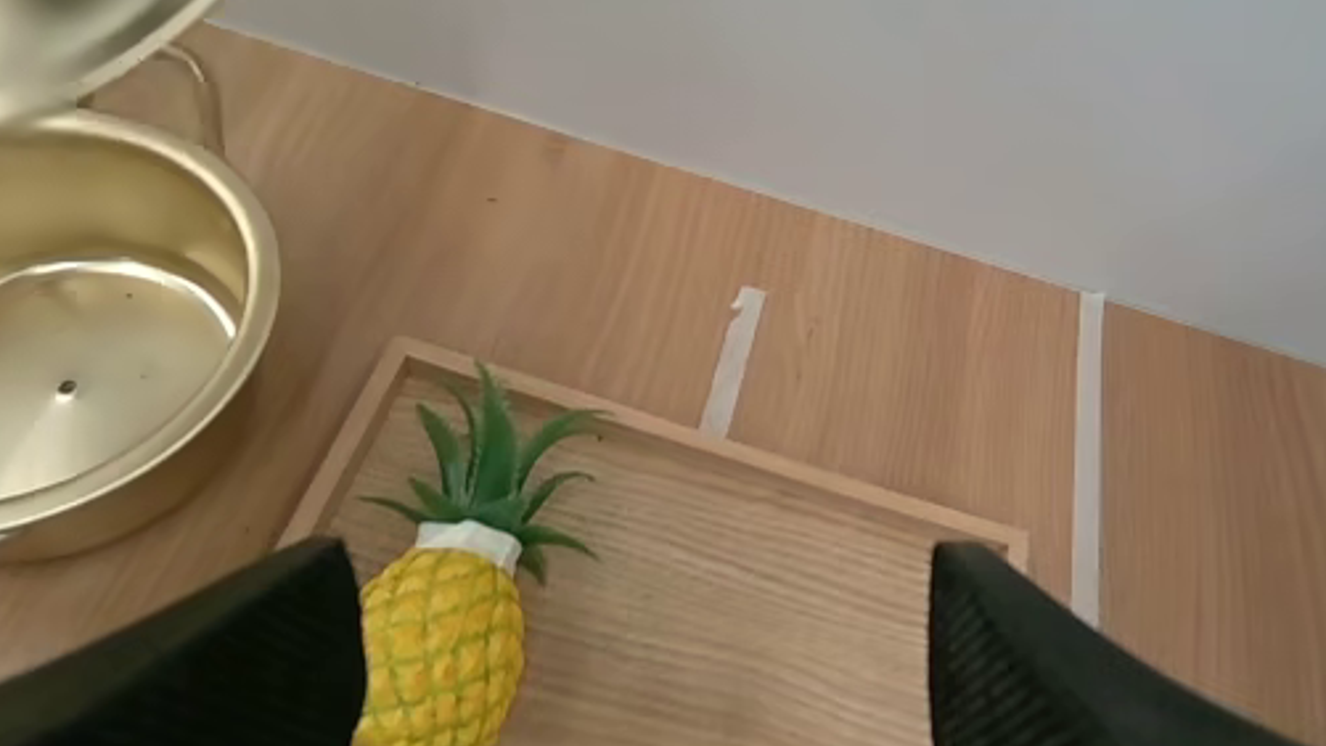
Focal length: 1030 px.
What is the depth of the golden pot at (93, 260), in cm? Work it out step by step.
True size ~ 15.1 cm
Edges: (93, 115), (93, 546)
Size in the image = 546 - 115 = 431 px
Depth = focal length * true size / size in the image = 1030 * 15.1 / 431 = 36.1 cm
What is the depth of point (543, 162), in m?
0.491
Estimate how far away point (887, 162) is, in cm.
47.3
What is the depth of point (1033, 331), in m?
0.488
